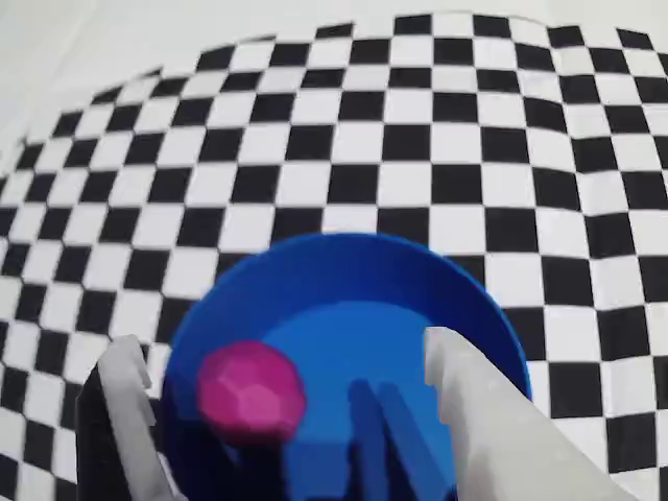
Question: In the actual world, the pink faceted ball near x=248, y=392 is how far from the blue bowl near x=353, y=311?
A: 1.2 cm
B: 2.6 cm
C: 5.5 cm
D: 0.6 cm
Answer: C

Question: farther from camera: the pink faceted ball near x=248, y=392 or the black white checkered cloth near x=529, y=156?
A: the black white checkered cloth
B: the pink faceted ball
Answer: A

